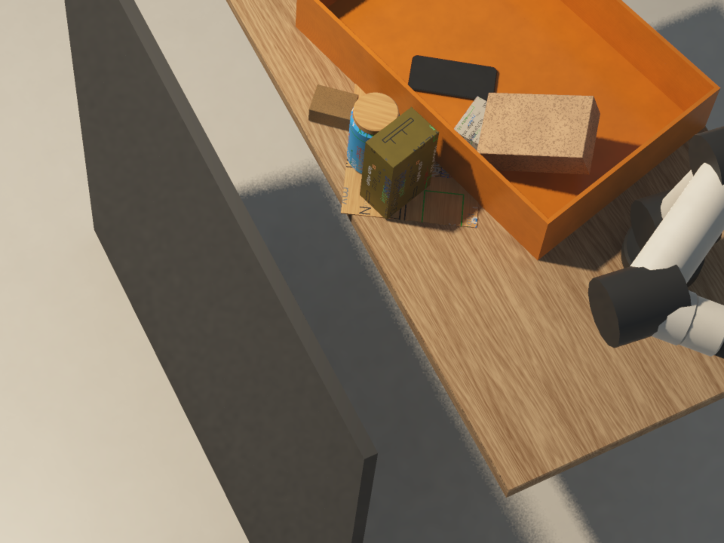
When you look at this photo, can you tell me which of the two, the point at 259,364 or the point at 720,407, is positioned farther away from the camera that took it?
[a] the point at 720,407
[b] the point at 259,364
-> a
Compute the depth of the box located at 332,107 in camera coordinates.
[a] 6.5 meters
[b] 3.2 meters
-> b
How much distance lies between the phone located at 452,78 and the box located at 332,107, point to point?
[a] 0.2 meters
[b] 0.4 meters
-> a
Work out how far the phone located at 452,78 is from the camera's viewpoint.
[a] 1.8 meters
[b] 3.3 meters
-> b
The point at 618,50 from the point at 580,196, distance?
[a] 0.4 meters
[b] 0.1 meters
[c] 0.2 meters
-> a
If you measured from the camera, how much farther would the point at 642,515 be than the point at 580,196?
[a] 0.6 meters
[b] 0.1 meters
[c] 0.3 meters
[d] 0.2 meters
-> a
